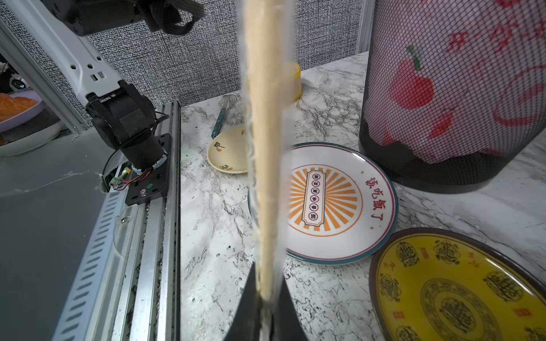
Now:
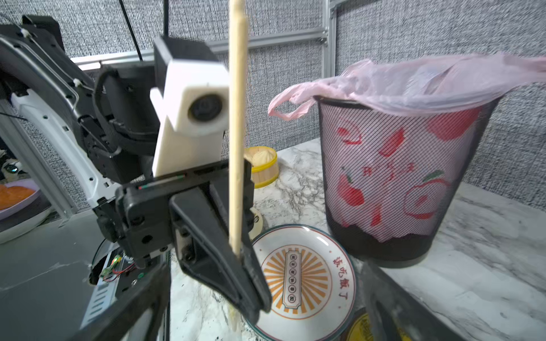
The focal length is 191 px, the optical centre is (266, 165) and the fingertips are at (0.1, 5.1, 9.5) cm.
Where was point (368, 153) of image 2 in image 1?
[470, 4]
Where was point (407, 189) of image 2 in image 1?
[518, 72]
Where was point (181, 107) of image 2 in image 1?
out of view
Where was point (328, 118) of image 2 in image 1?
out of view
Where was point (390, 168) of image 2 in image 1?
[503, 31]
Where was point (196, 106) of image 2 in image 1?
out of view
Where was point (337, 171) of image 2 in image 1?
[397, 55]
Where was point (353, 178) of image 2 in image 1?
[425, 61]
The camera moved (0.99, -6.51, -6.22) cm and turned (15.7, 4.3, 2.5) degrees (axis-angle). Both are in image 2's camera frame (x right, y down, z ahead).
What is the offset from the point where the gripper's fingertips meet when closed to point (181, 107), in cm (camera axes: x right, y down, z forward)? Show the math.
Match in image 1: out of view, so can't triangulate
Depth by eye ≈ 9.2 cm
Right of the camera ≈ -4.1 cm
Down from the camera ≈ -2.6 cm
From the fingertips = (right, down, depth) − fingertips = (-4.1, -2.6, 9.2) − (0.1, 5.1, 9.5) = (-4.2, -7.7, -0.3) cm
Between the fingers? no
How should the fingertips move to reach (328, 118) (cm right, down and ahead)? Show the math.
Match in image 1: out of view, so can't triangulate
Depth by eye ≈ 28.6 cm
Right of the camera ≈ 9.3 cm
Down from the camera ≈ -6.6 cm
From the fingertips = (right, down, depth) − fingertips = (9.3, -6.6, 28.6) − (0.1, 5.1, 9.5) = (9.2, -11.7, 19.1) cm
Between the fingers? no
